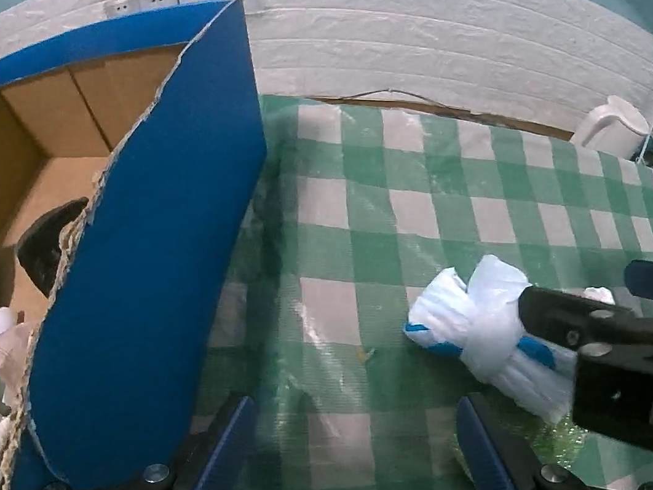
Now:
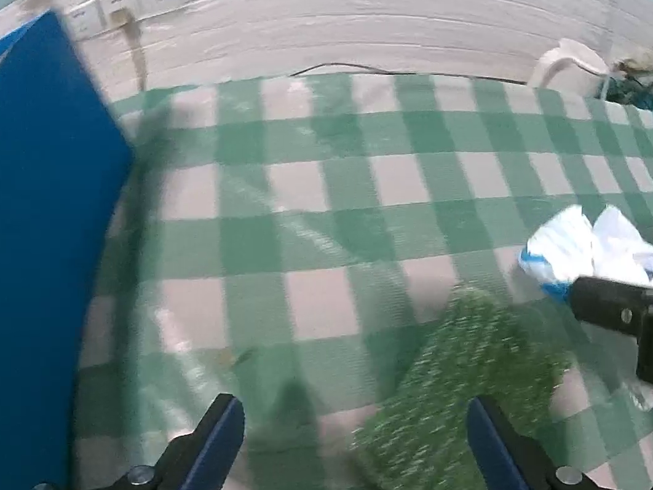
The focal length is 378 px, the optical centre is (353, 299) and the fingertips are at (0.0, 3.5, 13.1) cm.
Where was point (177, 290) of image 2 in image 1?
[314, 288]
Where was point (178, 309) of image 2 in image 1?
[316, 305]
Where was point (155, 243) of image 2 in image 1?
[293, 242]
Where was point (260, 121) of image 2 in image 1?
[381, 148]
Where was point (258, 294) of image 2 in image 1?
[384, 302]
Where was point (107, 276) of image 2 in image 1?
[238, 265]
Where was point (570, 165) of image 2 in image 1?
[621, 224]
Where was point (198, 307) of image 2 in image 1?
[333, 305]
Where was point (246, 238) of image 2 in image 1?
[373, 252]
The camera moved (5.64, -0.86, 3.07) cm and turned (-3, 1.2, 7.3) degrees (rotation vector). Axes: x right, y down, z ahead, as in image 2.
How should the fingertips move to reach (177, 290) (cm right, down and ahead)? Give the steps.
Match in image 1: (314, 288)
Lens distortion: too large to triangulate
Estimated depth ≈ 16.2 cm
Right of the camera ≈ -8.1 cm
Down from the camera ≈ -0.4 cm
Offset = (right, down, depth) - fingertips = (-8.1, -0.4, 16.2) - (0.0, 3.5, 13.1) = (-8.1, -3.9, 3.1) cm
Between the fingers? no
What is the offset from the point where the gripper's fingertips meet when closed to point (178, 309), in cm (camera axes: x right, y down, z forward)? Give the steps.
Match in image 1: (316, 305)
Lens distortion: too large to triangulate
Estimated depth ≈ 15.9 cm
Right of the camera ≈ -7.9 cm
Down from the camera ≈ 0.5 cm
Offset = (right, down, depth) - fingertips = (-7.9, 0.5, 15.9) - (0.0, 3.5, 13.1) = (-7.9, -3.0, 2.8) cm
Between the fingers? no
